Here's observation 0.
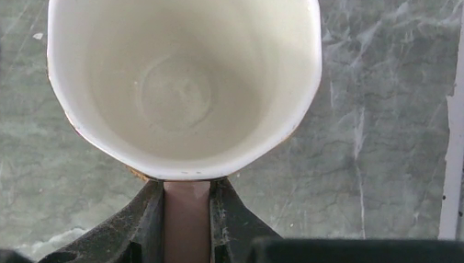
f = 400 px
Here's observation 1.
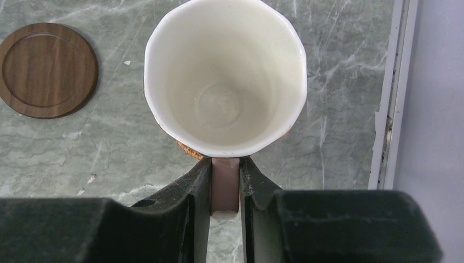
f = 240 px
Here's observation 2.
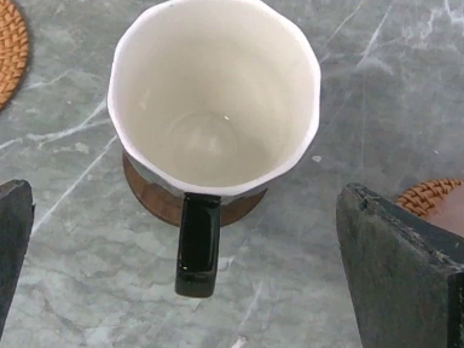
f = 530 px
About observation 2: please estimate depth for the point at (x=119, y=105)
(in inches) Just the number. 8
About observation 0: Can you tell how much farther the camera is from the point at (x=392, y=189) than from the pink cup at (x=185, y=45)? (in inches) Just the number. 4
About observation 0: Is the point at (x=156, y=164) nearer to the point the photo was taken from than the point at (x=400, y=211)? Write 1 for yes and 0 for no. 1
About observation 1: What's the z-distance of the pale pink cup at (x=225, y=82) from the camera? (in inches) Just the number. 7
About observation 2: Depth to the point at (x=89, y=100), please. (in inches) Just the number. 12
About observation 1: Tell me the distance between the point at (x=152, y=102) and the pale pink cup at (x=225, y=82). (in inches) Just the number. 3
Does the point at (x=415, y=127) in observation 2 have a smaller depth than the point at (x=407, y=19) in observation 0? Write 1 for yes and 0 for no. 0
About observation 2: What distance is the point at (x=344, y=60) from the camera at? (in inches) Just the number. 13
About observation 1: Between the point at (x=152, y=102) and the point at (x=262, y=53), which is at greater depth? point at (x=262, y=53)
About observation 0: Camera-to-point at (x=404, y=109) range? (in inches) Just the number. 10
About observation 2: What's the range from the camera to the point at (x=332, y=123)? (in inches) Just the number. 13
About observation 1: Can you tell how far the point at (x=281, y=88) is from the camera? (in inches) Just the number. 5
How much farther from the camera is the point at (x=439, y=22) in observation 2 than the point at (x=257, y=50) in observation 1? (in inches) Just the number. 8
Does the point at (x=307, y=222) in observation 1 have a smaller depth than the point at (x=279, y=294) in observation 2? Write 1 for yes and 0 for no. 1
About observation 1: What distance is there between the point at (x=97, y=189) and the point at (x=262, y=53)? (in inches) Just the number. 8
